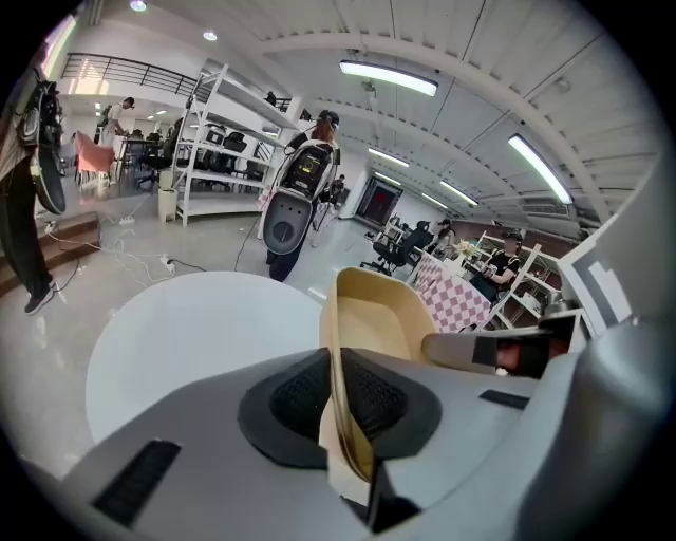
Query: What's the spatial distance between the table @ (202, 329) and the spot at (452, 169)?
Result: 5.01 m.
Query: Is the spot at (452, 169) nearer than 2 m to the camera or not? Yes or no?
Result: No.
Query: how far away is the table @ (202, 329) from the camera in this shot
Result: 0.24 m.
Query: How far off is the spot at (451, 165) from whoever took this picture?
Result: 2.79 m.
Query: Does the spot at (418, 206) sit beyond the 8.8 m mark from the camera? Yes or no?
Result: No.
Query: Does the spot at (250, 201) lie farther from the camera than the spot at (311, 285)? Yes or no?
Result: Yes.
